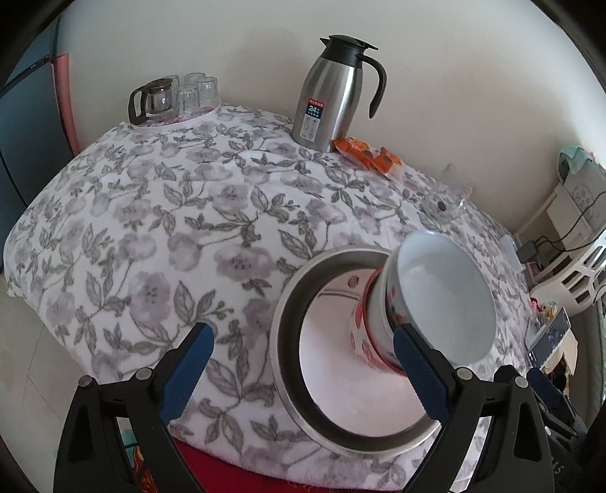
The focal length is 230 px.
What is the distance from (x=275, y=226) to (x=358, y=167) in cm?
26.4

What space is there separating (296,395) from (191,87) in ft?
2.098

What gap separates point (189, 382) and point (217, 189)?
1.063ft

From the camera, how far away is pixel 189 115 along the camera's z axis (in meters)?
0.451

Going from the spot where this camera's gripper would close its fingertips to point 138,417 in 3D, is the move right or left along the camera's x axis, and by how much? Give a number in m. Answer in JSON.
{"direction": "left", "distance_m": 0.048}

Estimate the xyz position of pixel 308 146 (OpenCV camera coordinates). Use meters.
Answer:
(0.015, -0.256, 0.477)

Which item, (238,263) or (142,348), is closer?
(142,348)

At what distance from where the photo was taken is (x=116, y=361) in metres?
0.186

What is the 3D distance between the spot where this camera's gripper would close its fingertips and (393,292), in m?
0.063

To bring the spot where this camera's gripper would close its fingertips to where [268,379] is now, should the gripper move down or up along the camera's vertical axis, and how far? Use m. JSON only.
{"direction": "down", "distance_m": 0.092}

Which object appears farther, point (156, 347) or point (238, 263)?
point (238, 263)

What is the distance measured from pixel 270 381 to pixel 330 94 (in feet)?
1.626

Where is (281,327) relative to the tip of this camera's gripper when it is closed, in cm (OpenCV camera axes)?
(-1.8, 2.3, 6.6)

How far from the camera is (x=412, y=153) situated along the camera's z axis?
0.551 meters

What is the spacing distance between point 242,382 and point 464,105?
0.739 meters

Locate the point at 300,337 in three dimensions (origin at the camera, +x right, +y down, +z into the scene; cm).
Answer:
(-0.1, 6.7, 19.7)

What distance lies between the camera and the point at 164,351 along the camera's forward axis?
21.3 centimetres

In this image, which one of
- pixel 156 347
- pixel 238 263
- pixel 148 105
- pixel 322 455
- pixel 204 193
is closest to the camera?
pixel 322 455

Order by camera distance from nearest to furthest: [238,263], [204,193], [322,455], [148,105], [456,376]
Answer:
[456,376], [322,455], [238,263], [204,193], [148,105]

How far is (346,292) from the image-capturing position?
0.822 ft

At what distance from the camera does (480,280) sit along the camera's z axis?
167mm

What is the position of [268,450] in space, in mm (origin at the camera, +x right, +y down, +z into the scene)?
(-34, 195, 179)

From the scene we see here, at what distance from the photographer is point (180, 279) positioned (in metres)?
0.262

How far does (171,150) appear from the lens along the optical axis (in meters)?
0.392

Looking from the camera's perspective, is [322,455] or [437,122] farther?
[437,122]

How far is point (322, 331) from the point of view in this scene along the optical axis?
217 mm

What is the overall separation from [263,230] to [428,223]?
0.327 m
